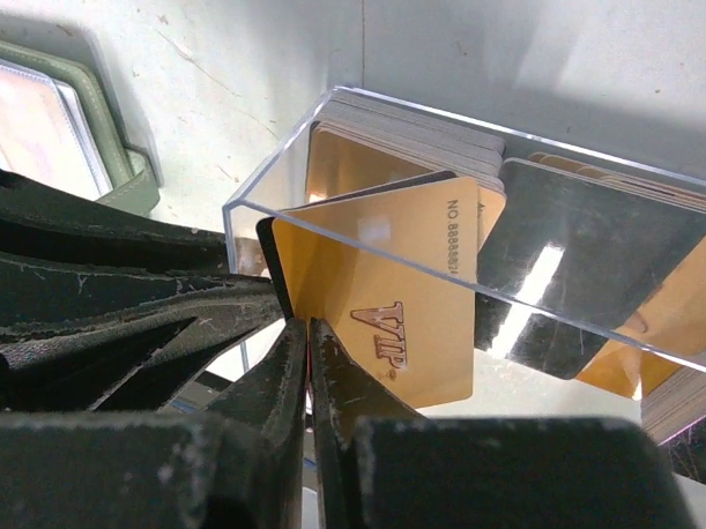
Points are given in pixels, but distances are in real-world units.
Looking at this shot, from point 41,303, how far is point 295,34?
0.11 meters

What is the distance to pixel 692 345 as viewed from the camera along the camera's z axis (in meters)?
0.16

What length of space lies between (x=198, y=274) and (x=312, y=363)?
0.04 meters

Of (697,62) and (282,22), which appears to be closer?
(697,62)

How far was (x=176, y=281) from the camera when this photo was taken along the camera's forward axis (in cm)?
11.8

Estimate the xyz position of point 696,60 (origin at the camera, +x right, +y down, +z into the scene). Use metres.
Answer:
(0.078, -0.047, 0.121)

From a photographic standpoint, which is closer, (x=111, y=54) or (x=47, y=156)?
(x=111, y=54)

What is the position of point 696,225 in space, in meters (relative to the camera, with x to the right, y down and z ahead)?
(0.088, -0.010, 0.136)

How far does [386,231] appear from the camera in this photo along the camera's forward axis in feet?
0.44

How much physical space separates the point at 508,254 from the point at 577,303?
0.03 meters

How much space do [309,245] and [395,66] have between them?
5.9 cm

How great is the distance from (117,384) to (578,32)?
141 mm

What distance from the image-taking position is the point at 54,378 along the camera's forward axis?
0.366 feet

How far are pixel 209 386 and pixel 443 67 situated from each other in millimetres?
300

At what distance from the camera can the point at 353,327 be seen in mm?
149

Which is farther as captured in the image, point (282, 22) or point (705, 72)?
point (282, 22)

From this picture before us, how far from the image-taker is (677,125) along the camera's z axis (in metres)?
0.13

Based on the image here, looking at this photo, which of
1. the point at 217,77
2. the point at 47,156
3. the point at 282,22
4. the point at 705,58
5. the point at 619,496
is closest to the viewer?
the point at 619,496

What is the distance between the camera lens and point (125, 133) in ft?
0.68

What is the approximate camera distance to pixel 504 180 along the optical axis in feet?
0.47

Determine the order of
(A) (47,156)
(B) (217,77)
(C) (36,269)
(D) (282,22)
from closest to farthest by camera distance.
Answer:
(C) (36,269) < (D) (282,22) < (B) (217,77) < (A) (47,156)

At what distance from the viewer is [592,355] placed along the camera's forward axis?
0.18 meters

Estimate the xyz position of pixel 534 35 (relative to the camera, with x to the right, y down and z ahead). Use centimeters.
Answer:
(4.5, -5.7, 12.8)
